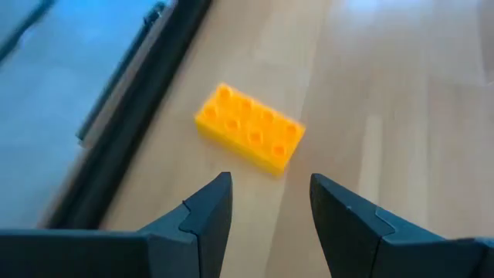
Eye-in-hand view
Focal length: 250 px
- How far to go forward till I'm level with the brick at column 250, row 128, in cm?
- 6.0 cm
